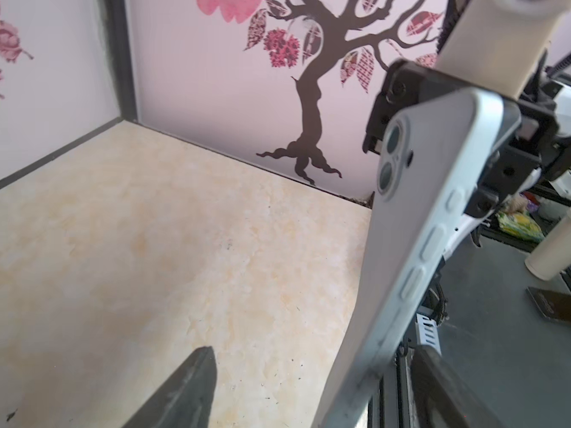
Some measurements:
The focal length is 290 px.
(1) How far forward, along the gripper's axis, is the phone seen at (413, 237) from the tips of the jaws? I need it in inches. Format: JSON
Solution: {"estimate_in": 0.5}
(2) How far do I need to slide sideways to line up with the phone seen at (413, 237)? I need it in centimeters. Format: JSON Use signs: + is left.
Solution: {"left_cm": -3.3}
